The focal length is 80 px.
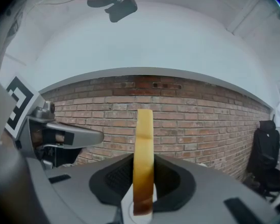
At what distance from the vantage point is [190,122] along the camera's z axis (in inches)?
19.43

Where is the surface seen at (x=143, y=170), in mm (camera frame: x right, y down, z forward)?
(3, 69, 76)

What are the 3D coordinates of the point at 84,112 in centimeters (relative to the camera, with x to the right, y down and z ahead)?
(-46.3, -0.2, 57.8)

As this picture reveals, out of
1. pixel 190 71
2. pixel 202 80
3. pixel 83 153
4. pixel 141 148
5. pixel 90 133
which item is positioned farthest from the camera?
pixel 83 153

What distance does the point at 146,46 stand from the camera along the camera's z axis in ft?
1.492

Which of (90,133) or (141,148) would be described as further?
(90,133)

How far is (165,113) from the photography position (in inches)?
20.45

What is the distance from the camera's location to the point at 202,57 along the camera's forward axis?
412 mm

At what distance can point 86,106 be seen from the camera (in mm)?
582

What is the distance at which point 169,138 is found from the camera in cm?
49.5

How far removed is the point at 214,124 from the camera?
0.470m

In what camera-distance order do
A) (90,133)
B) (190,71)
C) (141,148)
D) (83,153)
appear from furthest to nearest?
(83,153)
(190,71)
(90,133)
(141,148)

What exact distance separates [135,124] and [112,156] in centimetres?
31.0

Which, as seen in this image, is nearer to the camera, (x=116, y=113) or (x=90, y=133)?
(x=90, y=133)

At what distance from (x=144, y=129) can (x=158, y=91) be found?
19.32 inches

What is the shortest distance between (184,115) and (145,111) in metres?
0.501

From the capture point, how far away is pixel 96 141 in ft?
0.407

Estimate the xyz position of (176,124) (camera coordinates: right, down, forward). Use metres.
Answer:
(0.259, 0.089, 0.503)

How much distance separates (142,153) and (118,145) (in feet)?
1.650

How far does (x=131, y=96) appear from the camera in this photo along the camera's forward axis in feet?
1.829

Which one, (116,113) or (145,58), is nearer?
(145,58)

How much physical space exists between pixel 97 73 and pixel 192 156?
3.074 feet

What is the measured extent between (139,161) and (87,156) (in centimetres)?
69.9
